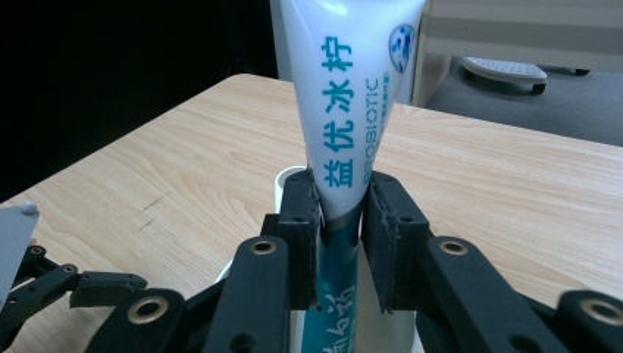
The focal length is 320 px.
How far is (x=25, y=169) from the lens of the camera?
3.532ft

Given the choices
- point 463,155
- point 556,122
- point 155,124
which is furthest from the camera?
point 556,122

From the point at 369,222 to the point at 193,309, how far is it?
0.167ft

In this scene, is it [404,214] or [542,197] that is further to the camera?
[542,197]

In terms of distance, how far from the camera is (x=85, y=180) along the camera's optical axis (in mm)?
346

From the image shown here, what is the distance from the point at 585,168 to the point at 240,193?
12.69 inches

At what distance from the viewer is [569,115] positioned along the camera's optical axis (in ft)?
4.570

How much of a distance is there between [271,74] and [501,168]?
147.2cm

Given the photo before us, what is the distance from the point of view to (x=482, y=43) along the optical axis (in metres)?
1.150

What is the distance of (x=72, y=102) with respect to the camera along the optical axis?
1.134 meters

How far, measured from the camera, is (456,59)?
1828mm

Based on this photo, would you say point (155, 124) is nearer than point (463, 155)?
No

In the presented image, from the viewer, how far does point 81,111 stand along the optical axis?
1.168 metres

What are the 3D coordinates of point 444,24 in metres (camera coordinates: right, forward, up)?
(0.496, 1.180, 0.564)

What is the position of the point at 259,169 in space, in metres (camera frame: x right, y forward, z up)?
(-0.053, 0.332, 0.007)

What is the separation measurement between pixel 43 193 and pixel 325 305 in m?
0.374

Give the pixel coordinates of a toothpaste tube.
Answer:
(356, 111)

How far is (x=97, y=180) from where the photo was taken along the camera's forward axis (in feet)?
1.128
